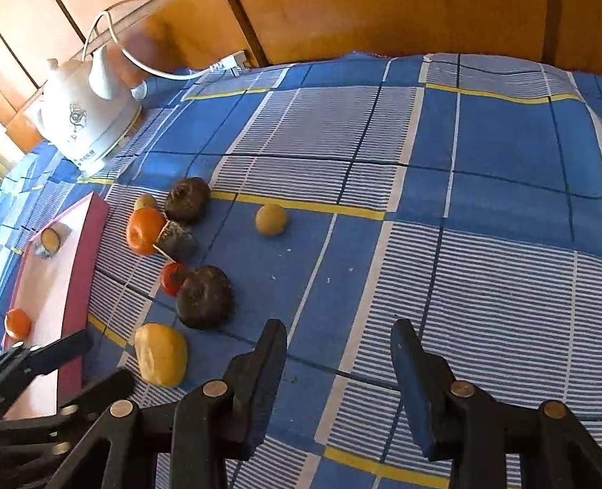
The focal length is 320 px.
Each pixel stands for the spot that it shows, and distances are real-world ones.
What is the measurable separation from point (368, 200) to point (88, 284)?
0.29 metres

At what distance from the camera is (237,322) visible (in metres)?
0.21

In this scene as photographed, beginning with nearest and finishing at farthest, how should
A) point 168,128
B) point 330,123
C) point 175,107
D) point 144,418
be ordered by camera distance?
point 144,418
point 330,123
point 168,128
point 175,107

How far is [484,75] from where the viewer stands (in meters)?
0.26

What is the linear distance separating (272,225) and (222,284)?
0.182 ft

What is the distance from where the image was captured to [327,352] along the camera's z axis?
184 millimetres

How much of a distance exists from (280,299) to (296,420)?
81 millimetres

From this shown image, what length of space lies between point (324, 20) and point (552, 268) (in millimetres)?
366

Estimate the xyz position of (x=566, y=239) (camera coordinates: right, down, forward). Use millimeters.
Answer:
(173, -3, 158)

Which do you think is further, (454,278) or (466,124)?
(466,124)

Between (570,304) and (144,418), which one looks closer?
(144,418)

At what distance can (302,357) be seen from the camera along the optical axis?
18.7 cm

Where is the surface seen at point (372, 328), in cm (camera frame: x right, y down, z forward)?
(4.1, 5.0, 18.2)

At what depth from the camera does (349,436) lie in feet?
0.50

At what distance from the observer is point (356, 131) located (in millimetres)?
267

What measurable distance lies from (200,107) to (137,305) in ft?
0.89

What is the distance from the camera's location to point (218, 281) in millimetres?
211

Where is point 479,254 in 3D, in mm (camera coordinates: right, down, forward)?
(111, 6, 179)

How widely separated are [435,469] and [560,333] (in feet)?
0.35

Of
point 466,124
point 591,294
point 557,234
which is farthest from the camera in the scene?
point 466,124

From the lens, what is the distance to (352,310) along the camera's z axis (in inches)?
7.56

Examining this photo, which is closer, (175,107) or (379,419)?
(379,419)

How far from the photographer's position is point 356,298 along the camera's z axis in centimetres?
19.5
